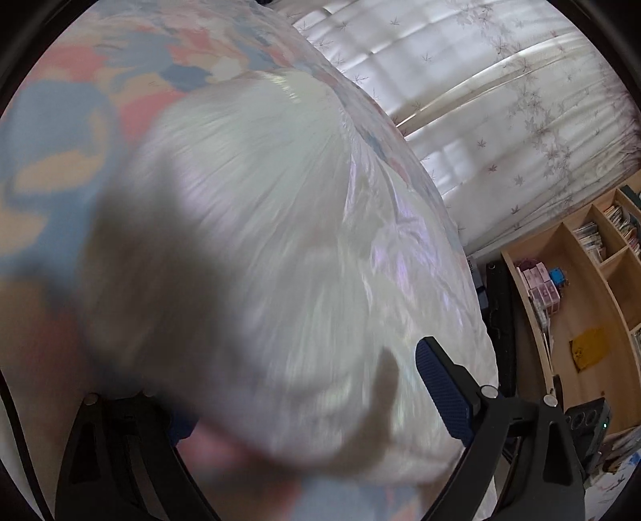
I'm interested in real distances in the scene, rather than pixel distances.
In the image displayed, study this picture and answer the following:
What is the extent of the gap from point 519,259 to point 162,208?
162.7 centimetres

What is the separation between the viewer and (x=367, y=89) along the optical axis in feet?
3.237

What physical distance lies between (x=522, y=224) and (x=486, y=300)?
1.786ft

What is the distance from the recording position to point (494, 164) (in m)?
1.024

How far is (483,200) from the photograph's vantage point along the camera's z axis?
1096 millimetres

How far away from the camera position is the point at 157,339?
0.242ft

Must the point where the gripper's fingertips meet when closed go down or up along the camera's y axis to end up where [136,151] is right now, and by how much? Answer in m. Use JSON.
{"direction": "up", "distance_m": 0.099}

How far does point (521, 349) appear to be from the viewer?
95.1 centimetres

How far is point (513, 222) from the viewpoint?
106.8 cm

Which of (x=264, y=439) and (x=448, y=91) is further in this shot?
(x=448, y=91)

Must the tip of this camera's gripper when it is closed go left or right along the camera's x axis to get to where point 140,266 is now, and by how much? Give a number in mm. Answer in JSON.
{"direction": "left", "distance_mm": 71}

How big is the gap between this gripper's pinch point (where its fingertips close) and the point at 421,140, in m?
1.344

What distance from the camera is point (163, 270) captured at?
8.4 cm

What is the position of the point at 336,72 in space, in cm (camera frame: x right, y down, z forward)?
(6.7, -77.6, 72.7)

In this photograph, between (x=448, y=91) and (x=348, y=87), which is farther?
(x=448, y=91)

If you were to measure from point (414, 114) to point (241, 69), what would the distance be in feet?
3.652

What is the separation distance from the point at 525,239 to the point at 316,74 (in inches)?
55.42

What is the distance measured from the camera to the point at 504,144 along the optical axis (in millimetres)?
919

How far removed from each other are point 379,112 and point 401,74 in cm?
29.3

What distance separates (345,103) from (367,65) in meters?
0.759

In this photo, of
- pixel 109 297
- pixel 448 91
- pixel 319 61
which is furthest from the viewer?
pixel 448 91

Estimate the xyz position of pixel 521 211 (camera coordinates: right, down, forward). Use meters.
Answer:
(1.126, -0.333, 0.998)

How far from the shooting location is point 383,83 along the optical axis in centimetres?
93.7

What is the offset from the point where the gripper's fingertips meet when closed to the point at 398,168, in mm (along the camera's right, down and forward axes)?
(207, -305, 451)

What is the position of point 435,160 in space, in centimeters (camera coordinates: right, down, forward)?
(64.9, -62.1, 116.5)

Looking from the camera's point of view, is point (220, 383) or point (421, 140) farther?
point (421, 140)

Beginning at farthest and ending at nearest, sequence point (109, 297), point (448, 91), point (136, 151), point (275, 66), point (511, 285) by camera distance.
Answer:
point (511, 285), point (448, 91), point (275, 66), point (136, 151), point (109, 297)
